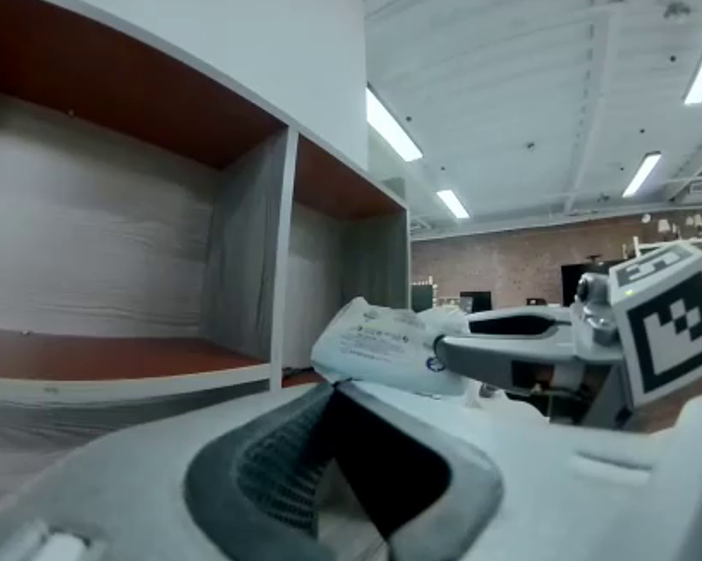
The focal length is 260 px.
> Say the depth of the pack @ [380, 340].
196 millimeters
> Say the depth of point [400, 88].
1838 millimeters
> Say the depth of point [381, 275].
424 millimeters
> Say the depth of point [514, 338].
165 millimeters
